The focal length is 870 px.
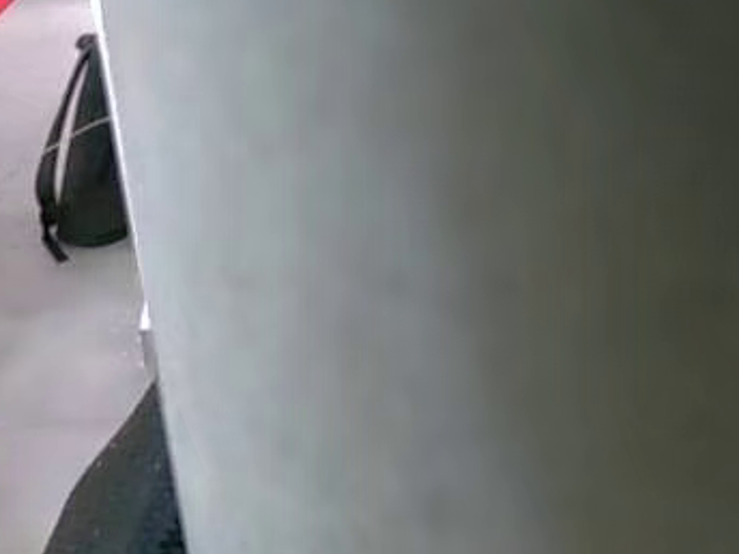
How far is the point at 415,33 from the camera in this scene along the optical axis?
0.045 m

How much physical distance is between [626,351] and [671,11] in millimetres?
19

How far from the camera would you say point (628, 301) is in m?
0.048

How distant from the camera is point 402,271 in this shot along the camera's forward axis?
1.97 inches

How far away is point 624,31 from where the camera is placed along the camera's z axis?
0.043 metres

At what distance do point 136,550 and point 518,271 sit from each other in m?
0.035

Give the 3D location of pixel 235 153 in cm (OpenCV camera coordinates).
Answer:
(-0.8, -0.7, 5.1)

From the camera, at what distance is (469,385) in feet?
0.171

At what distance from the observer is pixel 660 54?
43 mm

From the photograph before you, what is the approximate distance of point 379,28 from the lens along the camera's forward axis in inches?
1.78

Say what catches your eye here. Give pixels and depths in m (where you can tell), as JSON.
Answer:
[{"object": "black backpack", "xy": [82, 155]}, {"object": "leg", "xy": [557, 232], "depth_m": 0.047}]

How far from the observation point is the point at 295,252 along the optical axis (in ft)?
0.168

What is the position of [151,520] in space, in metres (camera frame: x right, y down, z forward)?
(-0.016, 0.018, 0.065)
